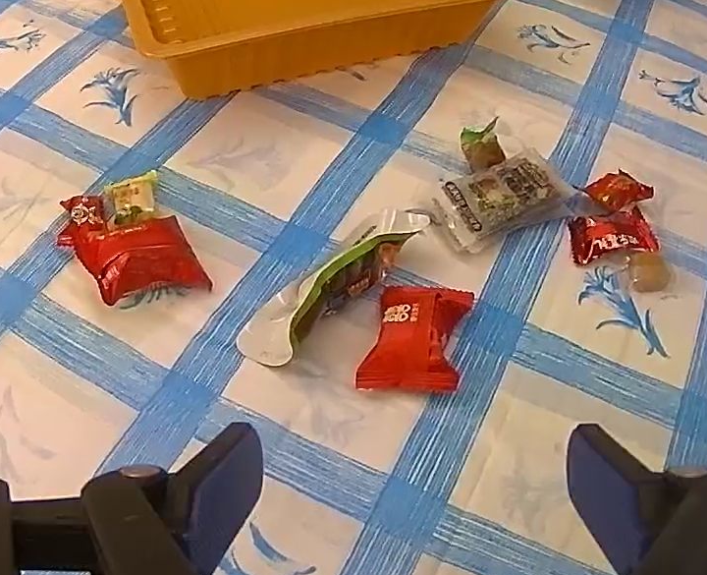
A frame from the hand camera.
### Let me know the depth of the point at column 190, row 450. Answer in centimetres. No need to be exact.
~33 centimeters.

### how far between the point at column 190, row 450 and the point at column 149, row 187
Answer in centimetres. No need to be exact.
~16 centimeters.

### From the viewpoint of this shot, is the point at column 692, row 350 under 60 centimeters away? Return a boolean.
True

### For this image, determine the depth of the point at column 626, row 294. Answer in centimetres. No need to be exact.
~40 centimeters.

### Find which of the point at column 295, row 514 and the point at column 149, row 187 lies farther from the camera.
The point at column 149, row 187.

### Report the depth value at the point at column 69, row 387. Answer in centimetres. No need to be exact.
~34 centimeters.

